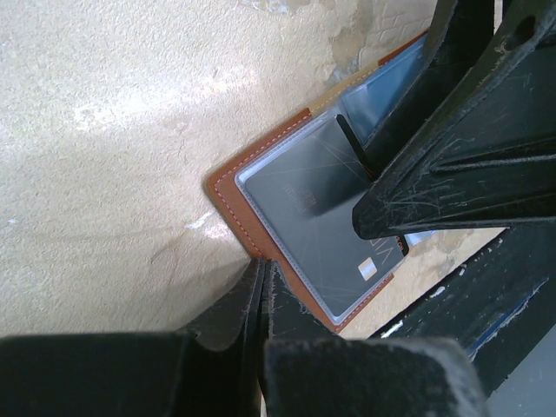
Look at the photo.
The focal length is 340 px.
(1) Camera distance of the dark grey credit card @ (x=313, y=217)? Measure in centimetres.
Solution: 15.5
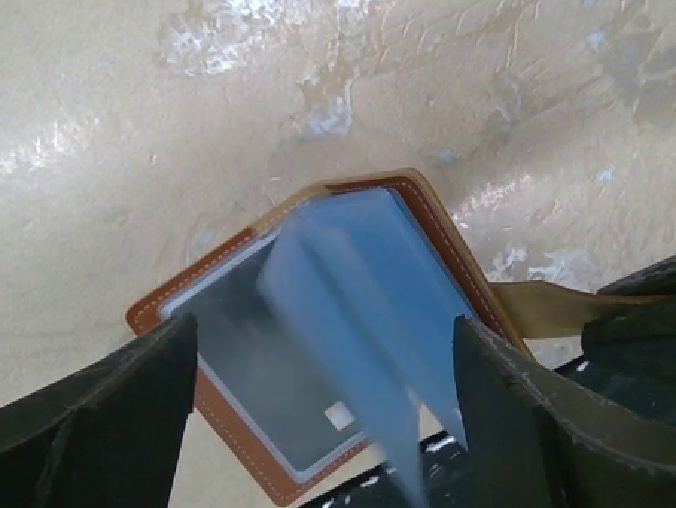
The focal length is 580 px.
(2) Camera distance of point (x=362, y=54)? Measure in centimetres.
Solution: 21.1
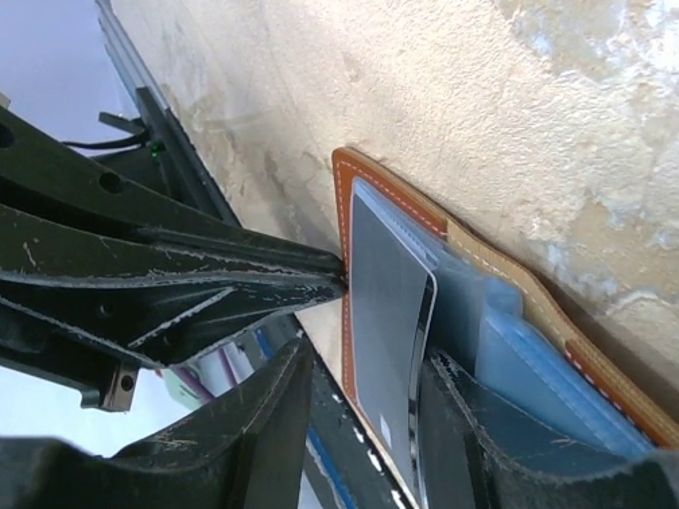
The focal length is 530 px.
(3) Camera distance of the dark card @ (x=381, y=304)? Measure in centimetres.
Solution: 15.7
